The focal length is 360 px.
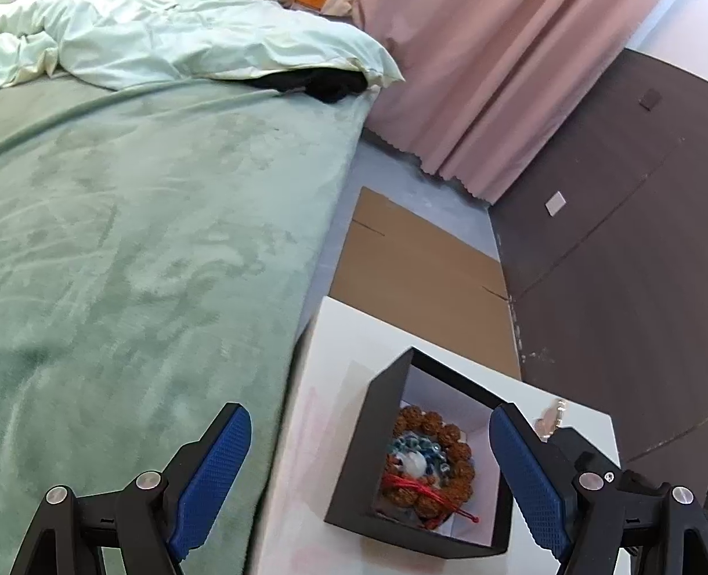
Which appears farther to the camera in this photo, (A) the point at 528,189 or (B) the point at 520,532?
(A) the point at 528,189

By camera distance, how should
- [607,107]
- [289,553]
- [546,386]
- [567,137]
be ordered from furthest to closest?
[567,137], [607,107], [546,386], [289,553]

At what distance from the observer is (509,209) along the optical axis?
1508 mm

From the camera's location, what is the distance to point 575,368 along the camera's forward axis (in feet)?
2.74

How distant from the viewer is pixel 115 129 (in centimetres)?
30.4

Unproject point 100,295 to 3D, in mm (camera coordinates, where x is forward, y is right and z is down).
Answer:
(201, -174, 2)

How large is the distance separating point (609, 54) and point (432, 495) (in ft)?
5.64

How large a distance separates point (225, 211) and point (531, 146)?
4.918 feet

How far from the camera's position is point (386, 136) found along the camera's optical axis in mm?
1496

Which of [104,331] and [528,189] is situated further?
[528,189]

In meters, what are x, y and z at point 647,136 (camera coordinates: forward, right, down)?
(0.807, 0.962, -0.528)

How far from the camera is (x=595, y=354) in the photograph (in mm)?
786

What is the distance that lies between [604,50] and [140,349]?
1.73m

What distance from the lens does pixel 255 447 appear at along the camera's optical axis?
200 millimetres

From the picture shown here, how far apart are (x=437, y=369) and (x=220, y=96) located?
459mm

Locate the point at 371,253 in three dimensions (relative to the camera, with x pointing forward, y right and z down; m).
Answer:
(1.069, 0.051, -0.102)

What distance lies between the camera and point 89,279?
0.664 ft

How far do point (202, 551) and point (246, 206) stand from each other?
0.29 metres

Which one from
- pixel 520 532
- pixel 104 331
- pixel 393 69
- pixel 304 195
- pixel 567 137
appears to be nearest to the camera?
pixel 104 331

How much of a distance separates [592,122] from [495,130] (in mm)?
433

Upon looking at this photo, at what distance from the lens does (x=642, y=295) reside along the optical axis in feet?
2.31

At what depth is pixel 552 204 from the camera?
1218mm

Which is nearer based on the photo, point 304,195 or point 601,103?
point 304,195
